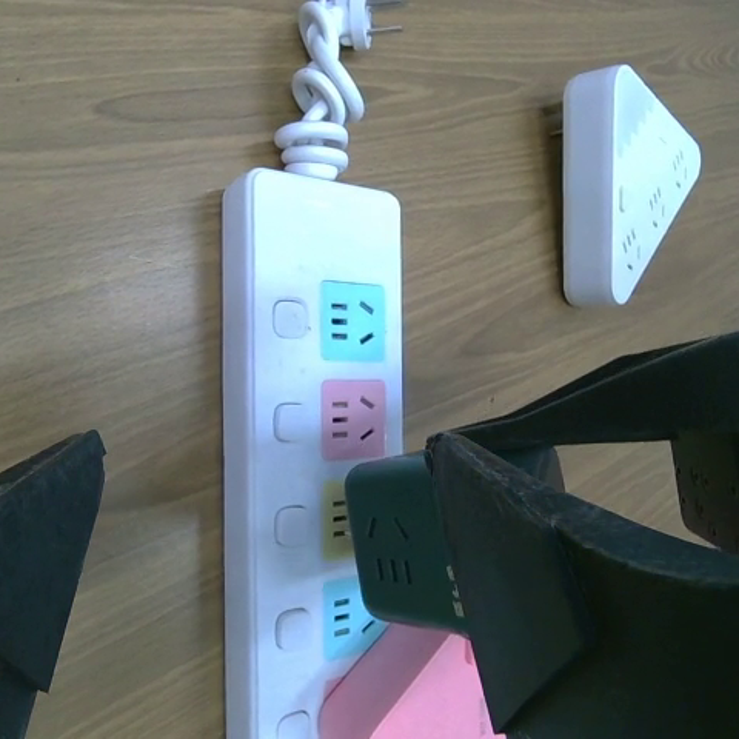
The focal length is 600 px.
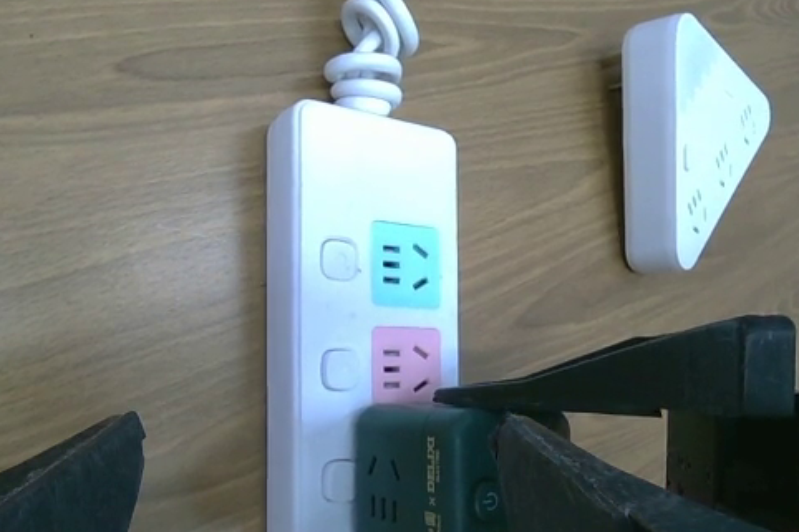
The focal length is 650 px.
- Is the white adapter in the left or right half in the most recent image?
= right
